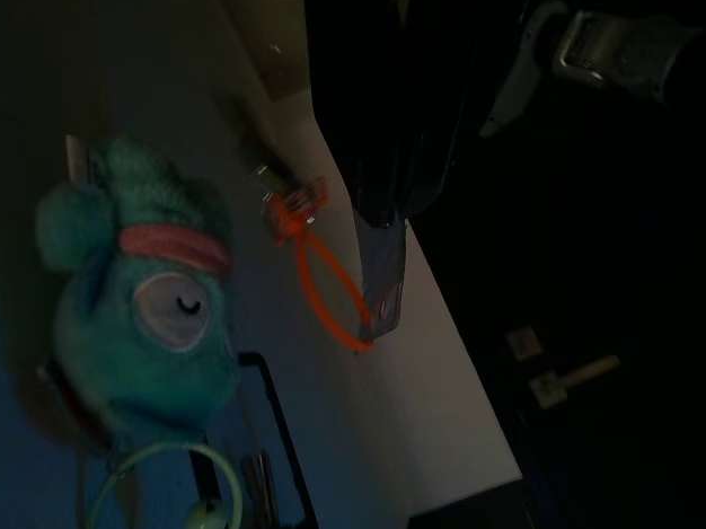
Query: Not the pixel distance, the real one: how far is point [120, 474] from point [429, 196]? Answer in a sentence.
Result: As the crow flies, point [120, 474] to point [429, 196] is 11.1cm.
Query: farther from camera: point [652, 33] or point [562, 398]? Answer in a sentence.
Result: Seen from the camera, of point [652, 33] and point [562, 398] the further one is point [562, 398].
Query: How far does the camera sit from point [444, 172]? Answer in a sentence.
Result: From where the picture was taken, point [444, 172] is about 8.0cm away.
